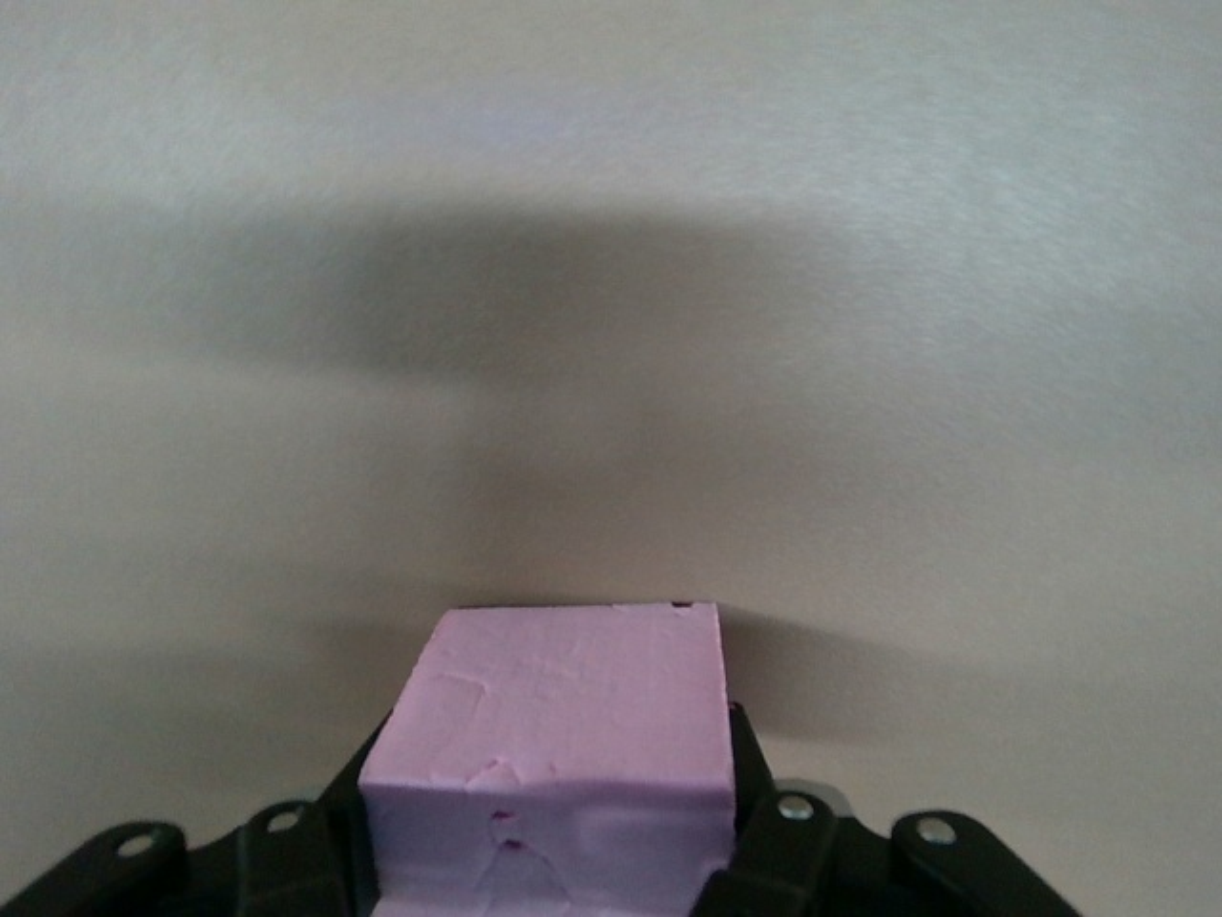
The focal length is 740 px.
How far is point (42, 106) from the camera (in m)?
0.15
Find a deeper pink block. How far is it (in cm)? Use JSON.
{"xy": [548, 765], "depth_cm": 11.9}
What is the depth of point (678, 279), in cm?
14.5
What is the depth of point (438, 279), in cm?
15.1
